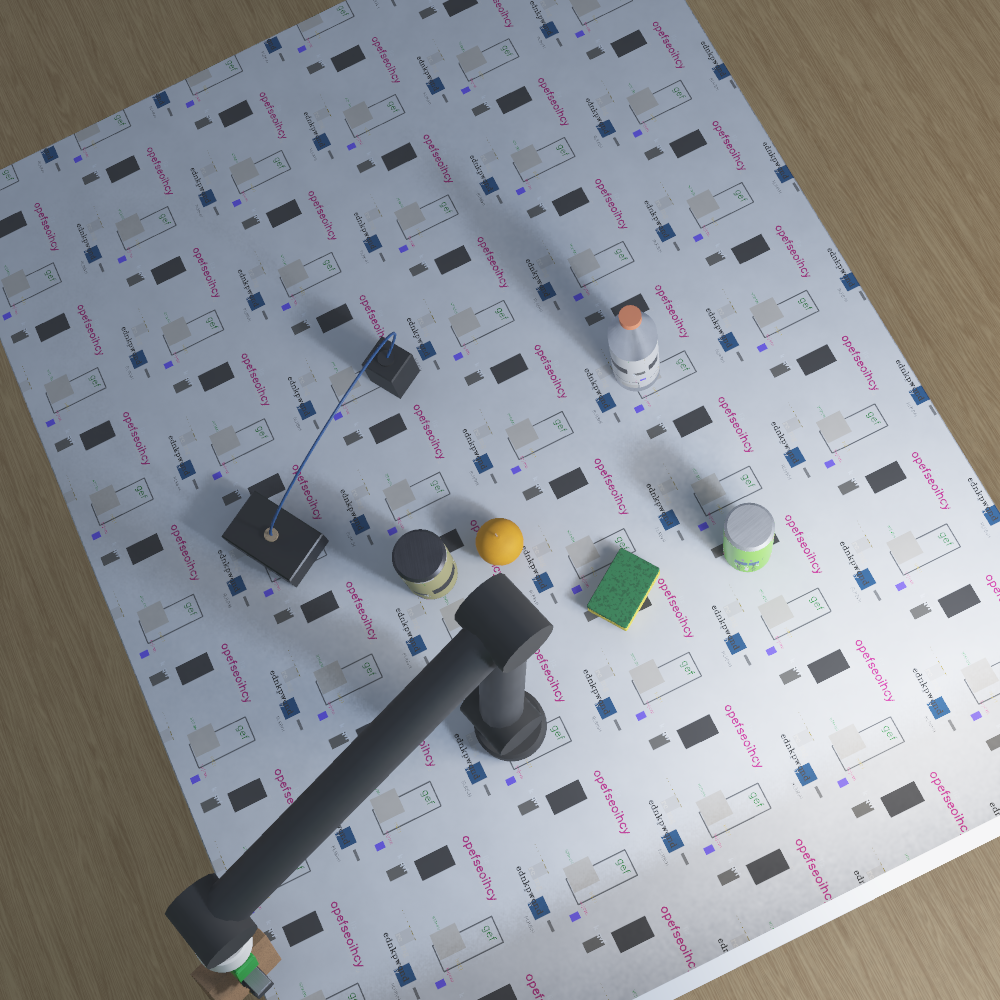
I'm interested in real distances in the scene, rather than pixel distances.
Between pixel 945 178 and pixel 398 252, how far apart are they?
1323 millimetres

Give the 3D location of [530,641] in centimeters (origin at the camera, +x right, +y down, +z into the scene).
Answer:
(3.2, 14.9, 167.2)

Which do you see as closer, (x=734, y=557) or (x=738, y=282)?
(x=734, y=557)

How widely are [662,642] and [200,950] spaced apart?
0.737m

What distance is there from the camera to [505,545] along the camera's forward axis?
215.7 centimetres

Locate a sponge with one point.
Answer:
(623,589)

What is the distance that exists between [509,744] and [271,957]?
0.418 metres

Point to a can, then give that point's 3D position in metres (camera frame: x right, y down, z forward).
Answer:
(748, 537), at (0.322, 0.049, 2.052)

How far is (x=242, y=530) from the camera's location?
7.317 feet

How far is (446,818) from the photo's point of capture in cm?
212.1

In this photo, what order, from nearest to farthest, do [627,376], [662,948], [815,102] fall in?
[662,948], [627,376], [815,102]

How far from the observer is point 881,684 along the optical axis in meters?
2.099

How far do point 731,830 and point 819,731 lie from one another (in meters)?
0.175

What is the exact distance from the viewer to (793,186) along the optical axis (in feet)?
7.599

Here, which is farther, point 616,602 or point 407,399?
point 407,399

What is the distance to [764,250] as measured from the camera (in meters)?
2.294

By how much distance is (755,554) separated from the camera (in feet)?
6.787

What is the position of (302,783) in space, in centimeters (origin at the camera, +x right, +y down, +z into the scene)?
(-26.9, 38.6, 215.9)

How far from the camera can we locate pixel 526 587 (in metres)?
2.197
